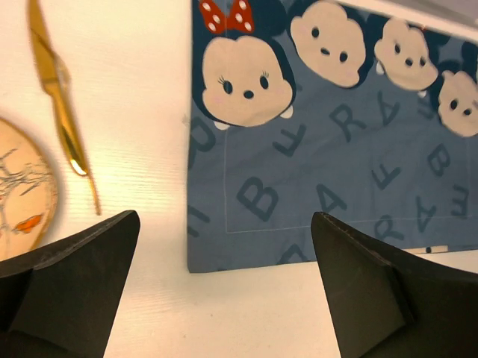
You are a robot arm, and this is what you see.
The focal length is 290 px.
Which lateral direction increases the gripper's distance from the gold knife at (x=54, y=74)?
right

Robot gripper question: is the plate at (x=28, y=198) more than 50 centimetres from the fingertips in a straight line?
nope

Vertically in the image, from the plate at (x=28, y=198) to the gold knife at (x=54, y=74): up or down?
up

